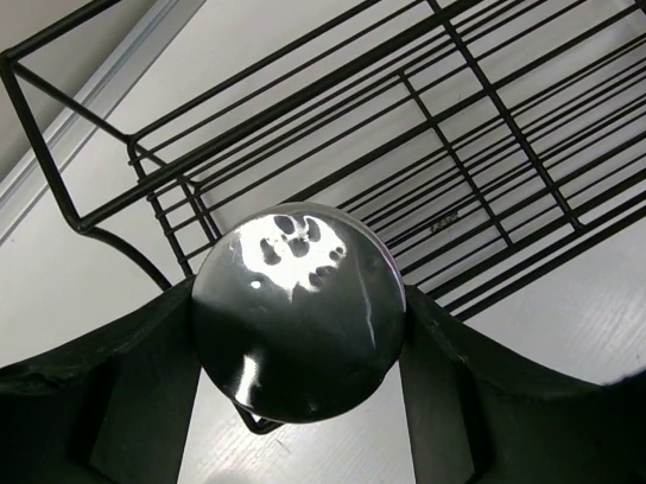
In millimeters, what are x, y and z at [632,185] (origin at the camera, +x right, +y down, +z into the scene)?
(268, -49, 401)

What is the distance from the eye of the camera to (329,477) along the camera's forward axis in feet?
1.30

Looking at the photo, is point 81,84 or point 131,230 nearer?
point 131,230

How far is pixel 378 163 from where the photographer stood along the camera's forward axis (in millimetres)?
420

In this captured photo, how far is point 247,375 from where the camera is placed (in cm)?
12.5

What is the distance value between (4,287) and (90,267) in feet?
0.28

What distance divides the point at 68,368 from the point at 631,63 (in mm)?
498

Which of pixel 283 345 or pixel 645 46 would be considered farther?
pixel 645 46

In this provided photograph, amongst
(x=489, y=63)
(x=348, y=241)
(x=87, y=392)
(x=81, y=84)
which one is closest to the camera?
(x=87, y=392)

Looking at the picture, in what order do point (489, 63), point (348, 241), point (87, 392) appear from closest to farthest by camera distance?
1. point (87, 392)
2. point (348, 241)
3. point (489, 63)

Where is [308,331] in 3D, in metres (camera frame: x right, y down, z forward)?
(-0.004, 0.023, 0.122)

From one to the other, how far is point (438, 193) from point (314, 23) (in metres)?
0.20

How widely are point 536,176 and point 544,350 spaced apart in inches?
5.91

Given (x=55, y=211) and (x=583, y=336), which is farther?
(x=55, y=211)

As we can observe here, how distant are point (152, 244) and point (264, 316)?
336 millimetres

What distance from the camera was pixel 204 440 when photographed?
406 mm

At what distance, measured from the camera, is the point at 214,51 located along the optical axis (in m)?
0.44

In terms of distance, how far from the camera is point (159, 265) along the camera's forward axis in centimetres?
42.5

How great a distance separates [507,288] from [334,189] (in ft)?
0.68

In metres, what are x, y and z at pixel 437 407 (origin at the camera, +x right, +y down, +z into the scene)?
(0.024, 0.035, 0.098)

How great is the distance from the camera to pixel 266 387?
124 mm

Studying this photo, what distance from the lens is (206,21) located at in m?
0.45

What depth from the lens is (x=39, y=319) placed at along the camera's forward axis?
0.43 meters
